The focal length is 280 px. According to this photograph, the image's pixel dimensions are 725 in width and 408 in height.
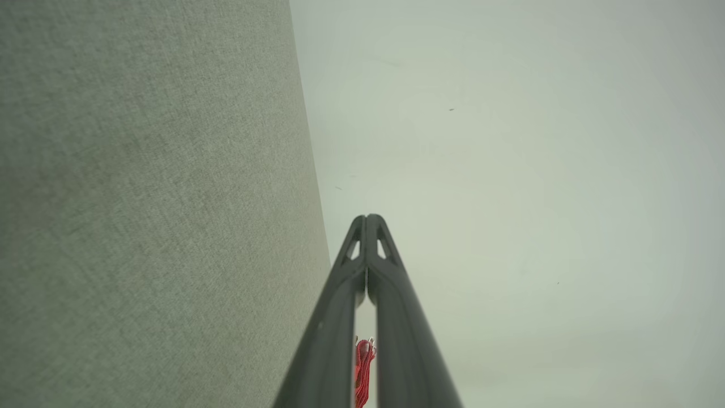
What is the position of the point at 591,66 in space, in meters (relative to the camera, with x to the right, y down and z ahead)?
(0.358, -0.233, 0.413)

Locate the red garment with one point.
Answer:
(363, 368)

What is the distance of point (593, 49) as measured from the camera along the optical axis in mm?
402

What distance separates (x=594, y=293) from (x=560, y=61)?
20.46 inches

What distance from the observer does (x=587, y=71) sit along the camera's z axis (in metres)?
0.416

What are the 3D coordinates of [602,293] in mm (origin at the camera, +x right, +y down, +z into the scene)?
(558, 182, 617)

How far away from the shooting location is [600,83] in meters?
0.421

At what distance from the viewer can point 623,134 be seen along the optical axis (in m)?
0.451

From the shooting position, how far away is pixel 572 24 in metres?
0.388

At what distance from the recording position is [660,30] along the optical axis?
36.2 cm

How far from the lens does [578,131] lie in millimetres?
459

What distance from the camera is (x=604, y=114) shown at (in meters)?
0.441

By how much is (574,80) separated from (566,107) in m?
0.042
